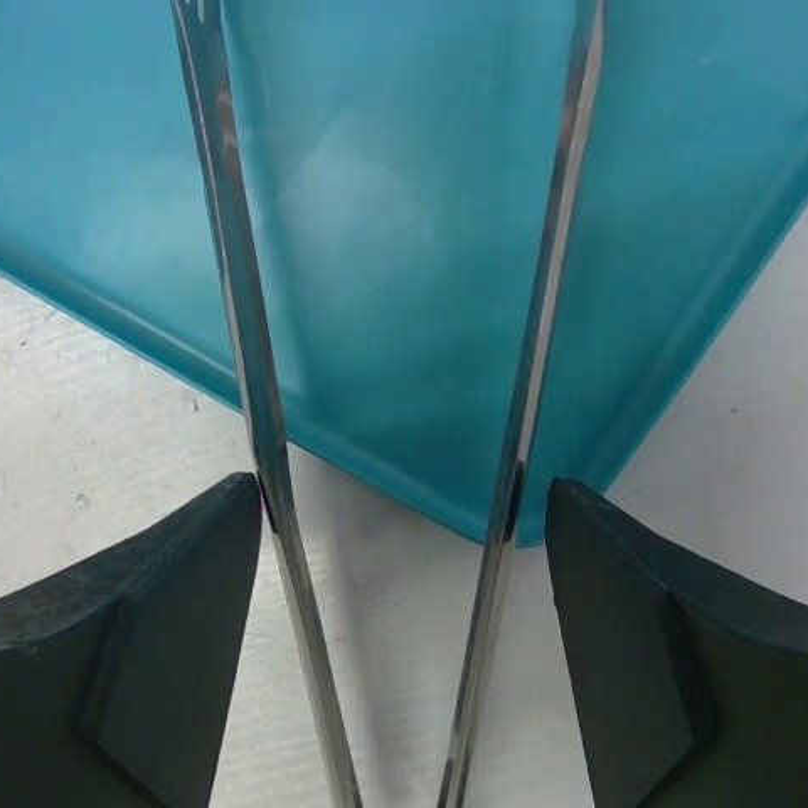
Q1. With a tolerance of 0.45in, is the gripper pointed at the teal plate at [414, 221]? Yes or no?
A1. no

